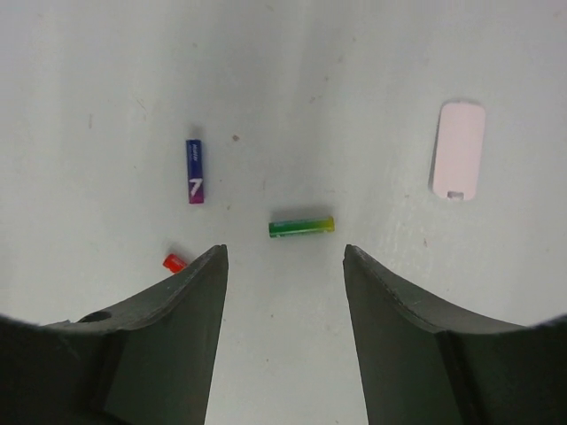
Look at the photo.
line length pixel 526,42 to pixel 346,240 (centimetres):
16.6
line length pixel 195,230 to pixel 42,296 (centimetres):
13.2
line length pixel 24,37 to pixel 185,243 (centimetres):
18.3
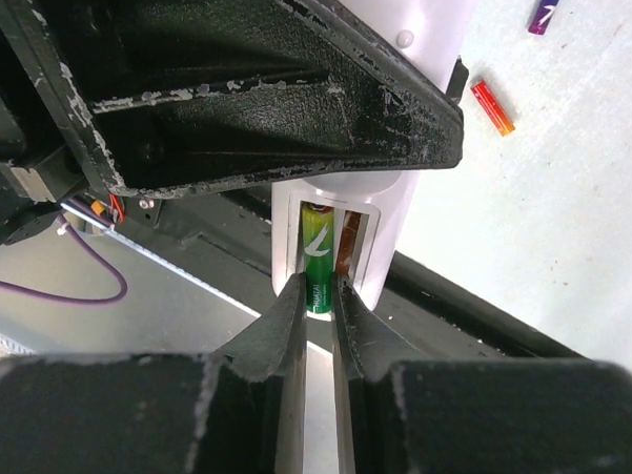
line length pixel 90,93 to pixel 215,100 (centimetres):
2.5
line length pixel 631,123 to pixel 430,207 (centimetres):
14.9
line length pixel 98,270 to pixel 241,135 (centimetres):
49.4
